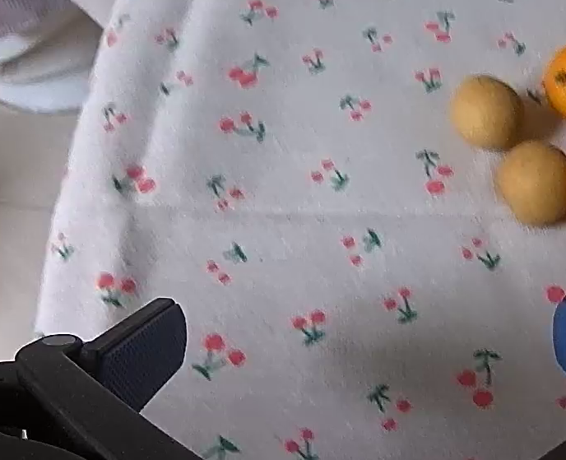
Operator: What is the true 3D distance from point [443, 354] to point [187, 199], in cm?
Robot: 10.5 centimetres.
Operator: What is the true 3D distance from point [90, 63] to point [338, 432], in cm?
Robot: 57.3 centimetres.
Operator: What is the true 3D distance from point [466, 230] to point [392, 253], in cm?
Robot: 2.7 centimetres.
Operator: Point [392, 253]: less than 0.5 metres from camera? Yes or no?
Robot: Yes.
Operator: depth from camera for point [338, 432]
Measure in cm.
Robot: 17.9 centimetres.
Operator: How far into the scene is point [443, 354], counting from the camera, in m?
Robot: 0.187 metres.
